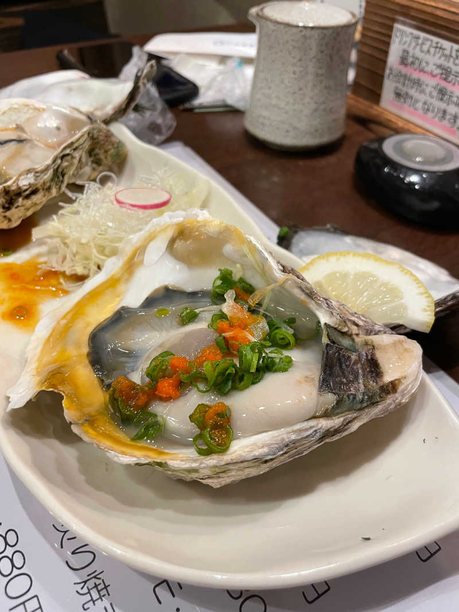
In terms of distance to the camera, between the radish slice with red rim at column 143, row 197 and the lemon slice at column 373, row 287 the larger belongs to the radish slice with red rim.
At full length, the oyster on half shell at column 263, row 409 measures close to 129 millimetres.
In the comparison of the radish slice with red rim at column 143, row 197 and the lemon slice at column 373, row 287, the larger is the lemon slice.
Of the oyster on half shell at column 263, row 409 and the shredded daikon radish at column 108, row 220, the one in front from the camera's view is the oyster on half shell.
